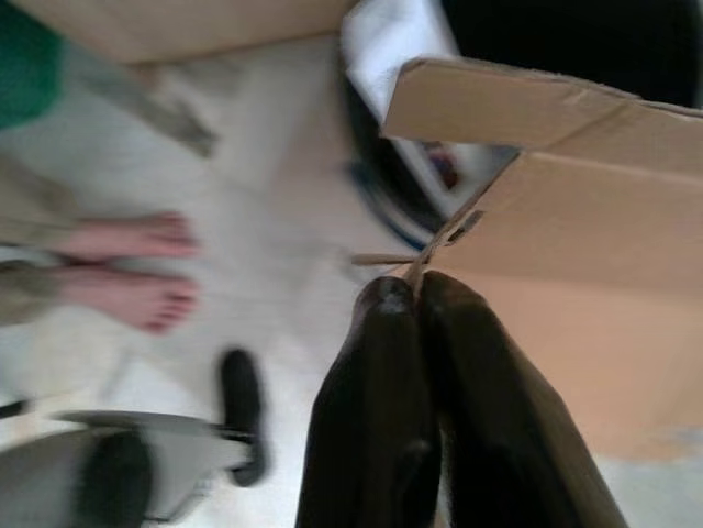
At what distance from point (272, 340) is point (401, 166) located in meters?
0.364

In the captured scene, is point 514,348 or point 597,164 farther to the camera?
point 597,164

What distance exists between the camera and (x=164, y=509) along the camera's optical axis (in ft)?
1.210

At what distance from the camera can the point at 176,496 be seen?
0.386 meters

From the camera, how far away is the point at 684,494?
58.1 centimetres

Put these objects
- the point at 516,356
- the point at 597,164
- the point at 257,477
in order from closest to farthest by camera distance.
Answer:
the point at 516,356, the point at 597,164, the point at 257,477

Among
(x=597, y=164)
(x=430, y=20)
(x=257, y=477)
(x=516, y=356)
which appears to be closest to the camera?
(x=516, y=356)

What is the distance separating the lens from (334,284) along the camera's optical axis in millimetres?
668

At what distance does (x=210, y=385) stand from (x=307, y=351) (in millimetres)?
166

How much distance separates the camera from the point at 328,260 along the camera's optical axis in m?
0.671

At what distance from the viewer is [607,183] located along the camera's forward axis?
0.101 metres

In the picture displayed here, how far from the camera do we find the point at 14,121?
85.1cm

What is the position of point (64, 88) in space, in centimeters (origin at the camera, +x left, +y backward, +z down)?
(55.3, -85.2, -32.4)

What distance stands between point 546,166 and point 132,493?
1.212 ft

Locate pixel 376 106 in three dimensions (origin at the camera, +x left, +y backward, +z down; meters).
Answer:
(-0.023, -0.400, -0.136)

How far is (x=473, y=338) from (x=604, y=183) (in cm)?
6.0

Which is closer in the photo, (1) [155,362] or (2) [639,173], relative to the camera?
(2) [639,173]

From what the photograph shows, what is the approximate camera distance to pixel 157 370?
710 mm

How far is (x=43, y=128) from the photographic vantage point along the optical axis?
858mm

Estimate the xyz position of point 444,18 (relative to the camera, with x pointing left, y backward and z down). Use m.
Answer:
(-0.093, -0.434, -0.235)

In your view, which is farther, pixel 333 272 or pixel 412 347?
pixel 333 272

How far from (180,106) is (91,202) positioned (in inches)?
9.86

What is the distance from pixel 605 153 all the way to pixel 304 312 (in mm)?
606
